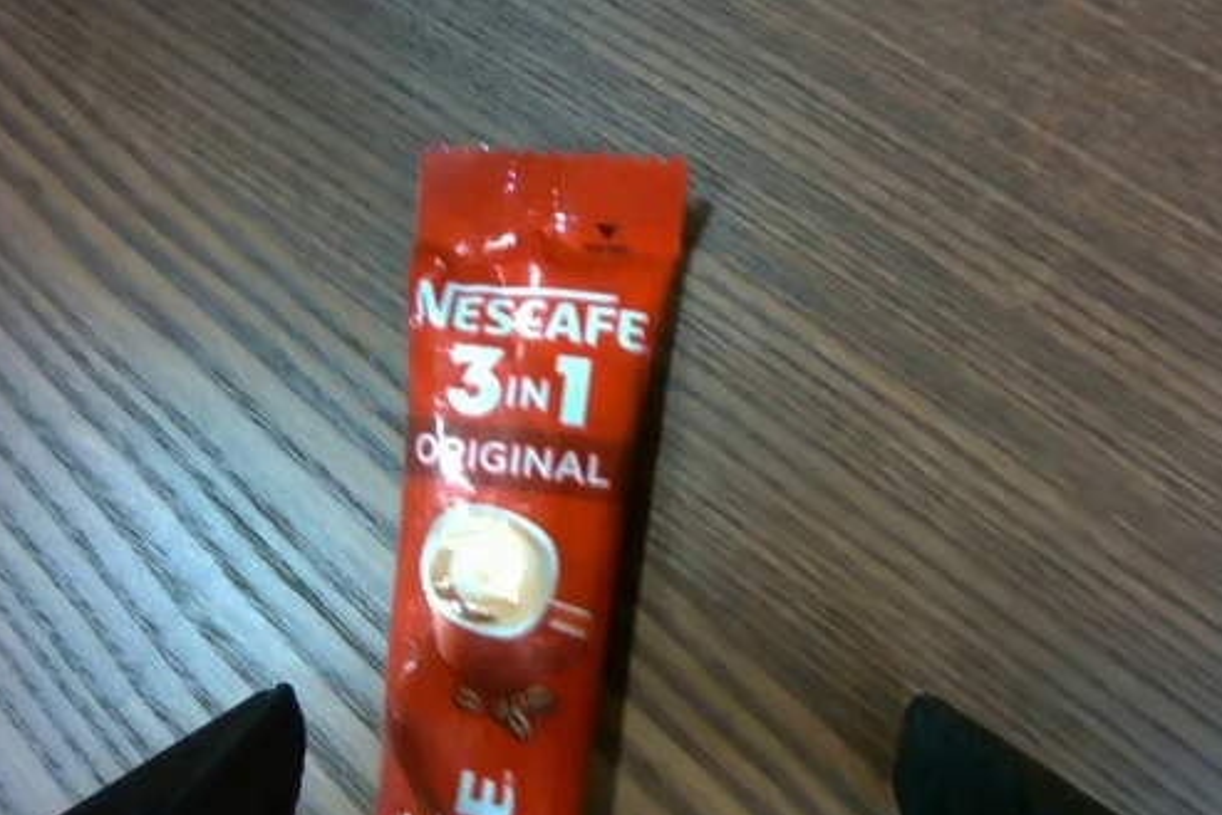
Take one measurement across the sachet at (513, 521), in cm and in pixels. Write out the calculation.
Real size ≈ 3.2 cm
Endpoints: (402, 513), (642, 531)
Apparent size = √((642 - 402)² + (531 - 513)²) = 241 px
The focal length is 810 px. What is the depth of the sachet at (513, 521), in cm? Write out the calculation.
Distance from the camera = focal length · real size / apparent size = 810 · 3.2 / 241 = 10.8 cm
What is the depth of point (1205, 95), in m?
0.097
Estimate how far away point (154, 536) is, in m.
0.126
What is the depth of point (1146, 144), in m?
0.098
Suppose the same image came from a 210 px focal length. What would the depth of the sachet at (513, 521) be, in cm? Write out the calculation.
Distance from the camera = focal length · real size / apparent size = 210 · 3.2 / 241 = 2.8 cm
